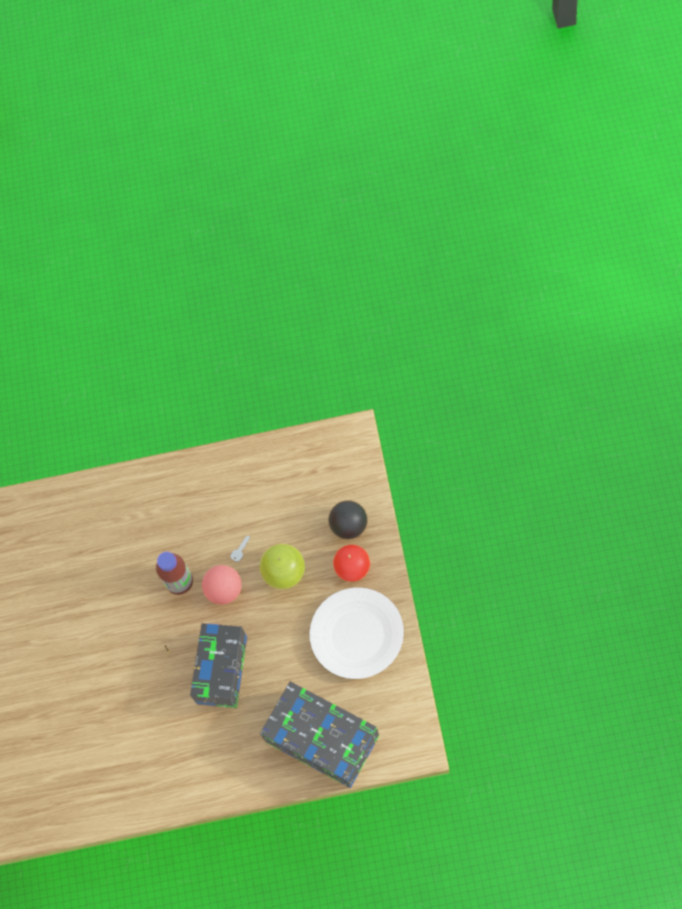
Operator: Which of the two, the ball at (221, 584) or point (345, 802), is further from the camera?
a) point (345, 802)
b) the ball at (221, 584)
Robot: a) point (345, 802)
Operator: I need the actual distance from point (336, 633) to the ball at (221, 584), not the on-screen one.
a) 0.21 metres
b) 0.10 metres
c) 0.05 metres
Robot: a) 0.21 metres
Operator: How far is it from the plate at (356, 633) over to point (375, 792)?
a) 0.68 metres
b) 0.34 metres
c) 0.48 metres
d) 0.24 metres
Robot: a) 0.68 metres
Operator: what is distance of the plate at (356, 633) to the camera
a) 2.76 metres
b) 5.77 metres
Robot: a) 2.76 metres
Operator: depth from camera for the box at (218, 665)
a) 2.71 metres
b) 8.63 metres
c) 4.83 metres
Robot: a) 2.71 metres
Operator: From the camera, how far is point (314, 636)?
a) 2.76 metres
b) 0.67 metres
c) 1.36 metres
Robot: a) 2.76 metres
Operator: For point (336, 633) and point (430, 626), whose distance to the camera is larger?
a) point (430, 626)
b) point (336, 633)
Robot: a) point (430, 626)
Operator: Is the distance from the camera to point (375, 792) greater than the distance to point (352, 194)?
a) Yes
b) No
Robot: b) No
